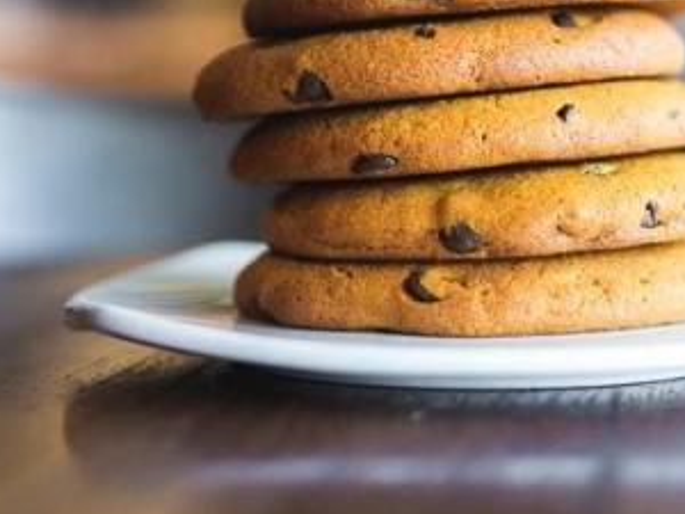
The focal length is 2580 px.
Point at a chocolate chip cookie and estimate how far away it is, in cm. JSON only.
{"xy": [437, 62], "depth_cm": 43.9}
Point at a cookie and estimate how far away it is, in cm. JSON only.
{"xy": [492, 293], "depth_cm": 43.8}
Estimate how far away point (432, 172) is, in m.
0.441
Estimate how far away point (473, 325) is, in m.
0.437
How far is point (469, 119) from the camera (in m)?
0.437
